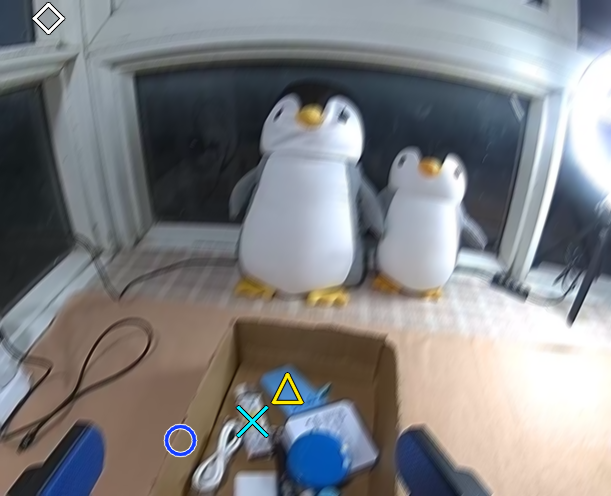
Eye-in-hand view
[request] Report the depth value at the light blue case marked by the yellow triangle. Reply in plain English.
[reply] About 14.4 inches from the camera.
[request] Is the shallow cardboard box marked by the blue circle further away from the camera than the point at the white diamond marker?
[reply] No.
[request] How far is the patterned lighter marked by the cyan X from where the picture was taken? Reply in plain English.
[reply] I'd say 12.9 inches.
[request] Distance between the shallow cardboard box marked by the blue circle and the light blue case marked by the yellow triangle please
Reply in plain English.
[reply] Around 5.2 inches.
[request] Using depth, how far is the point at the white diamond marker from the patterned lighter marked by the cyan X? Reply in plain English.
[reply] I'd say 24.9 inches.
